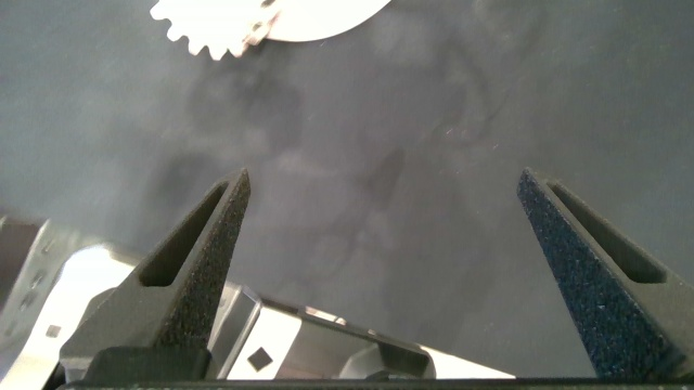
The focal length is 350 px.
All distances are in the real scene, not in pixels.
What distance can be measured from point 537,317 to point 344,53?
1.068 ft

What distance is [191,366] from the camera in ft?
0.199

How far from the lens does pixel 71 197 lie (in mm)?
252

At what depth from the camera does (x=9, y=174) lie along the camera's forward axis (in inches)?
9.40

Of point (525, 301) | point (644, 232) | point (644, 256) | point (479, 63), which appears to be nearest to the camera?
point (644, 256)

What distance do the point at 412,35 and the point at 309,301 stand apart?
0.246 meters

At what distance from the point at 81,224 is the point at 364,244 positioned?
0.719ft

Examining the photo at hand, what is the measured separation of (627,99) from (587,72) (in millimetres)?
37

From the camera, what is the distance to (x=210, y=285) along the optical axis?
9.1cm

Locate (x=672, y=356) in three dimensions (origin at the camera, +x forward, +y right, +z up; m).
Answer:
(0.065, 0.059, -0.030)

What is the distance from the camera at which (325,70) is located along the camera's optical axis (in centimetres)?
20.3

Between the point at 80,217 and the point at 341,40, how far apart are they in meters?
0.234

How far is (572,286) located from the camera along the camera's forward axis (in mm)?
95

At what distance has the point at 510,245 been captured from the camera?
293 millimetres

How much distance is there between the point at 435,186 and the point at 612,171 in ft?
0.416

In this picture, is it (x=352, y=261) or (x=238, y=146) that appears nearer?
(x=238, y=146)

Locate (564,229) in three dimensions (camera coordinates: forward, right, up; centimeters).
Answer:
(9.7, 5.9, -0.9)

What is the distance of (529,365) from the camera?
0.419 m

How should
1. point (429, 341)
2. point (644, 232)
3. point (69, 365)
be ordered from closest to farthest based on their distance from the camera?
point (69, 365) < point (644, 232) < point (429, 341)

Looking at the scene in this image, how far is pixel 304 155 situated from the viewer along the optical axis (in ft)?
0.775

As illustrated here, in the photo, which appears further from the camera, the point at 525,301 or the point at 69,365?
the point at 525,301

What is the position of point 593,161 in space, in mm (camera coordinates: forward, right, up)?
(245, 170, 24)

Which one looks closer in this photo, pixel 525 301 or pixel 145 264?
pixel 145 264
